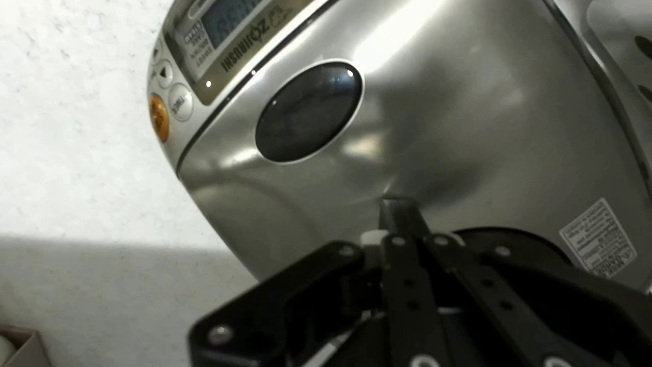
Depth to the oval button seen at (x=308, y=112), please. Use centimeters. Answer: 16.6 cm
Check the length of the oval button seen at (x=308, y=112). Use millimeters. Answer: 58 mm
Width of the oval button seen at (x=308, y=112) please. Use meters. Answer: 0.032 m
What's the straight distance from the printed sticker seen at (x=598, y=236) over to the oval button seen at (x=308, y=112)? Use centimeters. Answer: 15.2 cm
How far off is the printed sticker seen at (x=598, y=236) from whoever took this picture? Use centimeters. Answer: 18.1 cm
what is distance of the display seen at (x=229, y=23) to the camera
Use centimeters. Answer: 18.0 cm
